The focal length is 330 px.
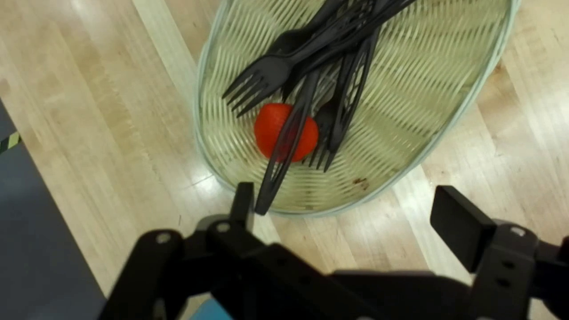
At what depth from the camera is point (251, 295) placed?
0.310 ft

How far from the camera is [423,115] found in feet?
0.698

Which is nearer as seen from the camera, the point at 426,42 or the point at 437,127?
the point at 437,127

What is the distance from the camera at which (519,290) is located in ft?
0.263

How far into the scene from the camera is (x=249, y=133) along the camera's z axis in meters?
0.248

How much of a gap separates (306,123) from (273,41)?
73 mm

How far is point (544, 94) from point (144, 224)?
13.90 inches

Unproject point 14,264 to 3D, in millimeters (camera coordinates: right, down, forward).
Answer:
(-1397, 537, 1680)

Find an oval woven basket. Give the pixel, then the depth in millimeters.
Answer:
[426,75], 222 millimeters

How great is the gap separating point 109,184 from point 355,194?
245 millimetres

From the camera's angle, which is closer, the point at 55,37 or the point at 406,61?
the point at 406,61

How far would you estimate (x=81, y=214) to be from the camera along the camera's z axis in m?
0.336

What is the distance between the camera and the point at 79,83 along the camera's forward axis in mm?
309

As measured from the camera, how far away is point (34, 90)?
0.320 metres

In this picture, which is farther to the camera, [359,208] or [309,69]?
[359,208]

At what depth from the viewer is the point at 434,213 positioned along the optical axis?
0.158 meters

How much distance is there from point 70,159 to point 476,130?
0.369 metres

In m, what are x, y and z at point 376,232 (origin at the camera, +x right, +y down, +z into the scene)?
(0.076, 0.061, 0.272)
